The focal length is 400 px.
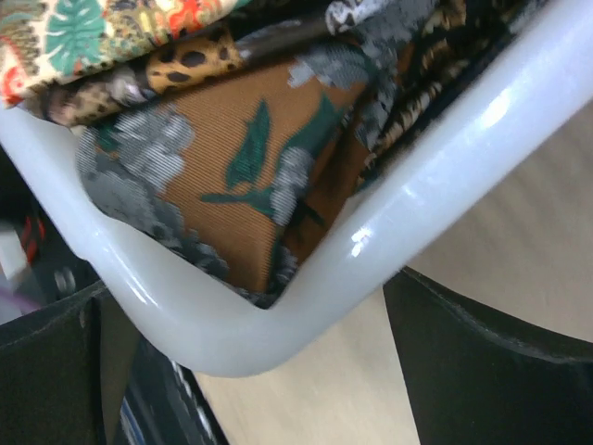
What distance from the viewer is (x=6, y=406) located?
0.066 meters

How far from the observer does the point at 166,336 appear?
0.317 ft

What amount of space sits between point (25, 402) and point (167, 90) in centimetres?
6.5

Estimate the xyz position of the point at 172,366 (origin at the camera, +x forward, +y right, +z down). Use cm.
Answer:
(24.6, -7.8, 9.1)

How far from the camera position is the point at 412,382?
0.402ft

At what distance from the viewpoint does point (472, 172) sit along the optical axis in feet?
0.267

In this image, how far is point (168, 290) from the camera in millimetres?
97

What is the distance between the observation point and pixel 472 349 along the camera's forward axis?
0.088m

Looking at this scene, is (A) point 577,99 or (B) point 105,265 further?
(B) point 105,265

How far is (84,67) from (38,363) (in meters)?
0.058

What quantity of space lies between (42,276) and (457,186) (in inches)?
12.19

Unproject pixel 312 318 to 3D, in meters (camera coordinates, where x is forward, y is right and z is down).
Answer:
(0.090, 0.003, 0.022)

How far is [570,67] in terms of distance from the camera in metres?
0.074

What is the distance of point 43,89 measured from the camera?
0.075 meters

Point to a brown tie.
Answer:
[239, 158]

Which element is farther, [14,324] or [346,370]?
[346,370]

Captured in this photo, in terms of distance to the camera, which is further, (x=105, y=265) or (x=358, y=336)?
(x=358, y=336)

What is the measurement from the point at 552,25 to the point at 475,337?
0.197 feet
